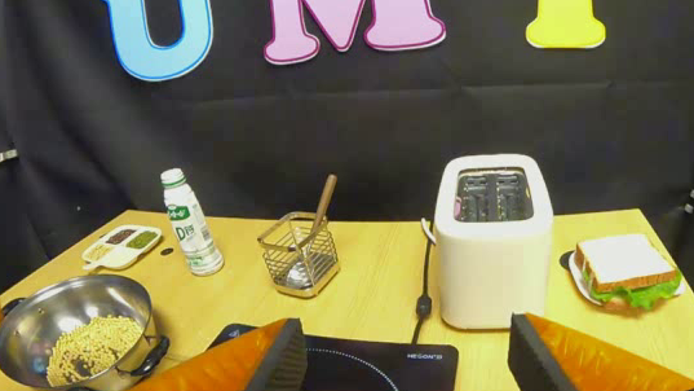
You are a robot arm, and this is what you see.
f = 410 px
- Before I do anything, I need to know how wide the white toaster located at (491, 240) is. Report lengths in millimetres.
= 114
